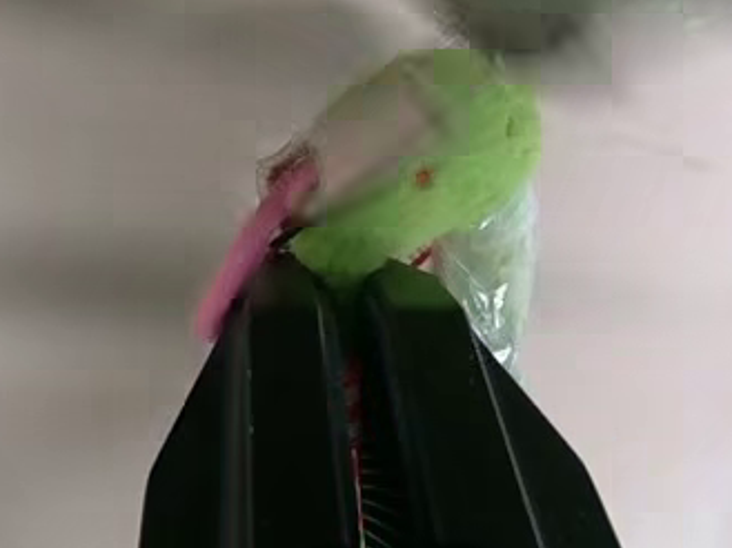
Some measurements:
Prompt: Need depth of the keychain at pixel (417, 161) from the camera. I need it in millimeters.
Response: 89 millimeters

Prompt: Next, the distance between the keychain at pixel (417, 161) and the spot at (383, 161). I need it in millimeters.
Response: 3 millimeters

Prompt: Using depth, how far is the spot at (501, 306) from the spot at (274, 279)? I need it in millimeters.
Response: 36 millimeters

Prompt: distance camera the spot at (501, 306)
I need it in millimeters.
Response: 110 millimeters

